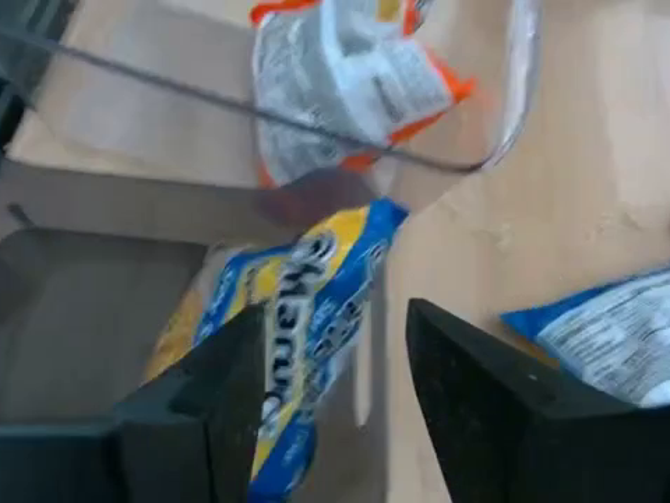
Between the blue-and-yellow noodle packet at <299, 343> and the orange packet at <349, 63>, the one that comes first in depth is the blue-and-yellow noodle packet.
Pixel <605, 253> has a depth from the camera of 0.299 meters.
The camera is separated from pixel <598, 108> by 0.345 meters.
